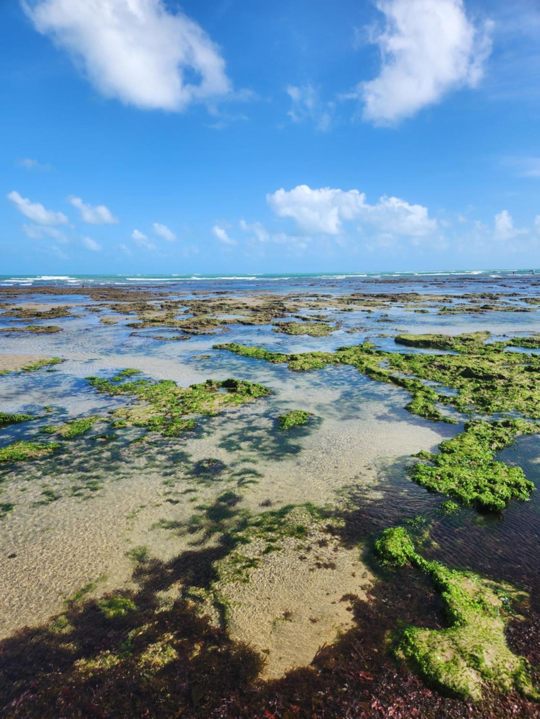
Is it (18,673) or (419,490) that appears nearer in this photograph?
(18,673)

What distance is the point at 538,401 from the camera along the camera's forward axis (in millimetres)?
11453

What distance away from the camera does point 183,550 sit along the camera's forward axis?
18.6ft

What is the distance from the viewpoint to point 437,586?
192 inches

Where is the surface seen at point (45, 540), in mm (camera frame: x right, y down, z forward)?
(-3603, 2914, 5918)

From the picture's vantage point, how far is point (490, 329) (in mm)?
24844

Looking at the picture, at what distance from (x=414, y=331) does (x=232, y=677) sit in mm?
23870

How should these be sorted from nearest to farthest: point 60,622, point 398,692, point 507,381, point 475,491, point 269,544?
point 398,692 < point 60,622 < point 269,544 < point 475,491 < point 507,381

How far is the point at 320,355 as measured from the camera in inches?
697

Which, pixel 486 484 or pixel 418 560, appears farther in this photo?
pixel 486 484

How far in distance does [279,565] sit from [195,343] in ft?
58.0

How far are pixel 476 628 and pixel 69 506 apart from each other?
21.8ft

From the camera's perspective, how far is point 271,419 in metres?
10.7

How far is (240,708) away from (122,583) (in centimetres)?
230

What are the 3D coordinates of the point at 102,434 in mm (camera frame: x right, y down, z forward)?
(-4436, 2001, 9766)

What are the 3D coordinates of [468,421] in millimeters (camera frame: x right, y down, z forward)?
(5493, 1711, 10203)

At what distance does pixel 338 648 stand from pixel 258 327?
2428 centimetres

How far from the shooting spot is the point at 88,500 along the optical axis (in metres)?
6.99

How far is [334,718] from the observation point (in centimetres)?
349

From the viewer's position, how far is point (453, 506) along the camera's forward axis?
6.55 m

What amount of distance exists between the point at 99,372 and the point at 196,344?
22.8ft

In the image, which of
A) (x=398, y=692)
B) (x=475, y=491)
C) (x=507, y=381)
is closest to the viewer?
(x=398, y=692)

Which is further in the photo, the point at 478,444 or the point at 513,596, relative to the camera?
the point at 478,444
